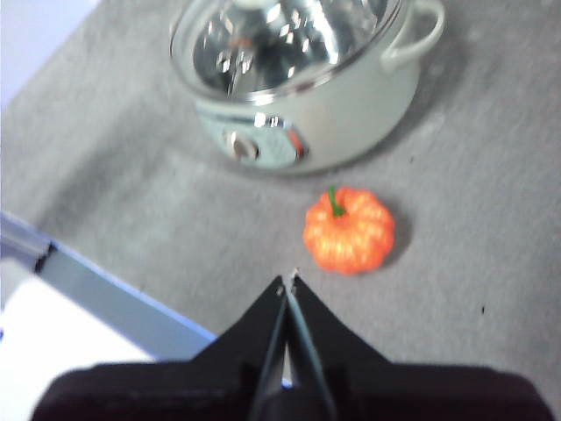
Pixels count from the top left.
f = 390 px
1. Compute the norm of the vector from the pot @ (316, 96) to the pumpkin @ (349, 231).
11.8 cm
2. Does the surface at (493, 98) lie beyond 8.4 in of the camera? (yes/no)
Yes
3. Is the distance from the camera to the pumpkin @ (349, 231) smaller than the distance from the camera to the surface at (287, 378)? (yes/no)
No
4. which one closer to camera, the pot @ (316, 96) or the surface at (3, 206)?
The pot @ (316, 96)
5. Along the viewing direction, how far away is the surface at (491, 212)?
35.9 cm
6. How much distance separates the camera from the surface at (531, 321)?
30.9 cm
